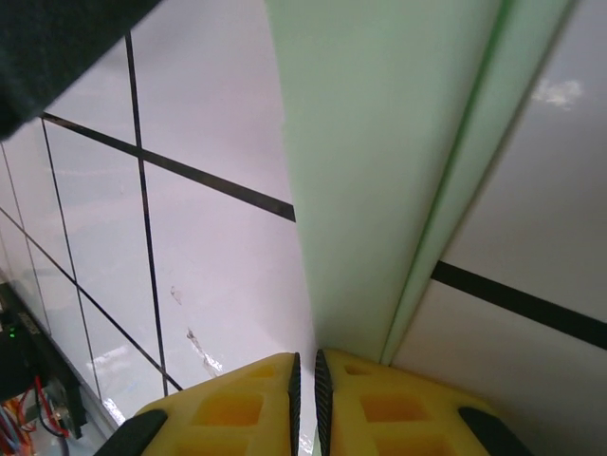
Q: the camera and the spot at pixel 291,110 less than 10 cm apart? Answer yes or no.
A: yes
Q: Verify: the spot at pixel 121,91 has smaller depth from the camera than the spot at pixel 341,240. Answer yes or no.
A: no
Q: Estimate how far the spot at pixel 291,110 lies from the spot at pixel 469,289 in the physical scene. Use centimetres.
A: ~4.8 cm
Q: At what distance from the camera does the spot at pixel 262,221 appear, in centimetres?
A: ~9.5 cm
Q: The spot at pixel 262,221 and the spot at pixel 101,114: distance, in centimetres?
A: ~9.0 cm
